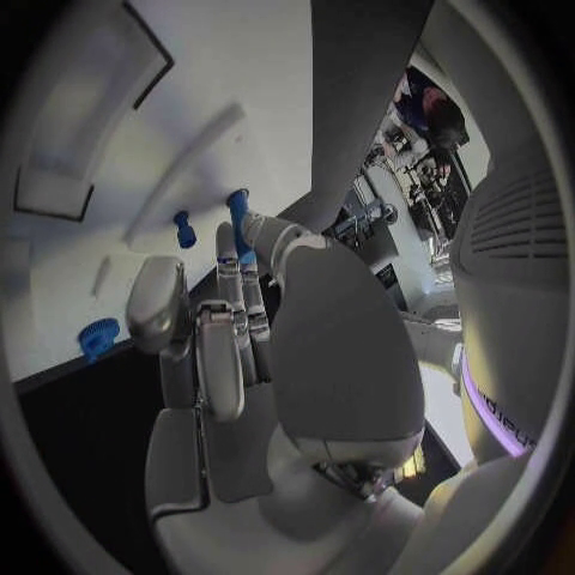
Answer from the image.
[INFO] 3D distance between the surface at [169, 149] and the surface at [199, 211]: 5.5cm
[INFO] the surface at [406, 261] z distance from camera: 234.9cm
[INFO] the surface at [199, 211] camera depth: 11.5cm
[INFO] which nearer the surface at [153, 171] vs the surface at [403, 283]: the surface at [153, 171]
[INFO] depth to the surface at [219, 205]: 12.6cm
